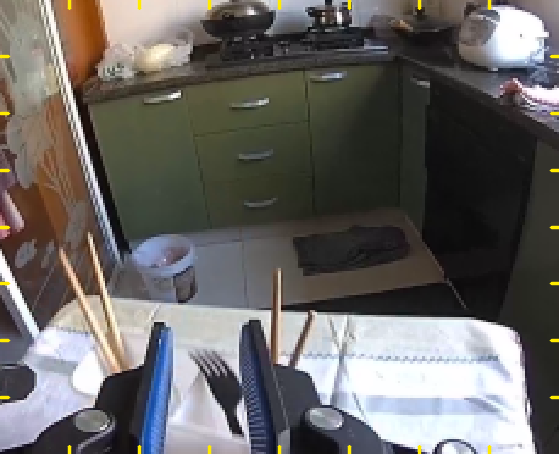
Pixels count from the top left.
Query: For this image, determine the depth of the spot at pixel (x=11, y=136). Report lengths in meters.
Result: 1.03
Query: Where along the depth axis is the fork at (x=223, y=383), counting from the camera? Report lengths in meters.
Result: 0.29
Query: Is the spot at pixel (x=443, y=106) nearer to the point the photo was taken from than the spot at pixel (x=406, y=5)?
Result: yes
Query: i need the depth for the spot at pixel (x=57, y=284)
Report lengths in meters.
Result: 1.22
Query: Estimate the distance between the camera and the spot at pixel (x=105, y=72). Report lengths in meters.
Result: 1.72
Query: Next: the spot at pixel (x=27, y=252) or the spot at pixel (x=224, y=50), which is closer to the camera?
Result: spot at pixel (x=27, y=252)
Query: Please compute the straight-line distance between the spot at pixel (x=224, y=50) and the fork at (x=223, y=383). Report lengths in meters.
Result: 1.76
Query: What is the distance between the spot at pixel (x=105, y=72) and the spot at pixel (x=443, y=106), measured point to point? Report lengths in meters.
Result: 1.39
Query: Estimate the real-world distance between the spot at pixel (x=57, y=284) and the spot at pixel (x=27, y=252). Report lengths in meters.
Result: 0.19
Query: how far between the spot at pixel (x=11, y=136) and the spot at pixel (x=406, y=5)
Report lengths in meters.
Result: 1.97
